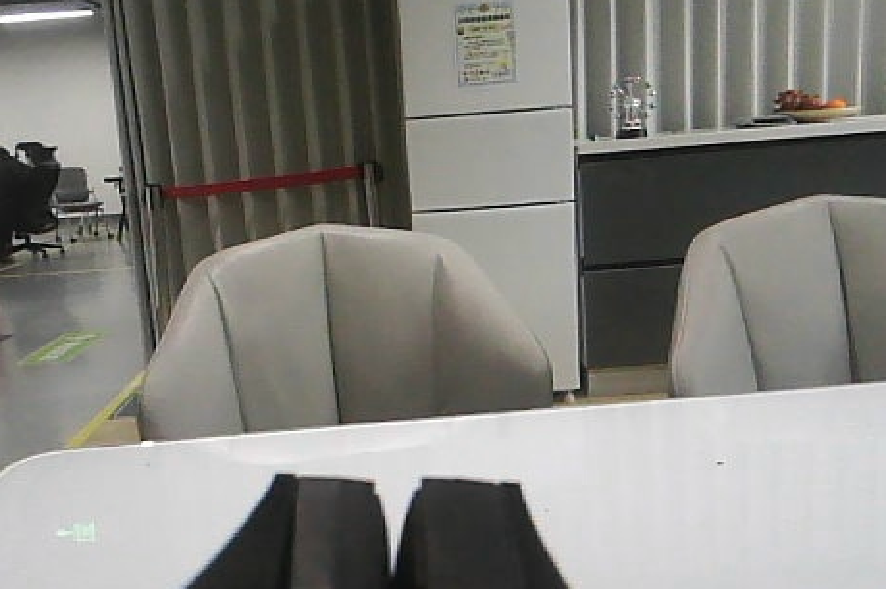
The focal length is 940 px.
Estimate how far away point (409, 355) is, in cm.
119.4
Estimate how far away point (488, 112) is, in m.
3.285
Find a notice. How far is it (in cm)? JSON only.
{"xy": [484, 22], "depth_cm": 321.2}
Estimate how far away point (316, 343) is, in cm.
121.3
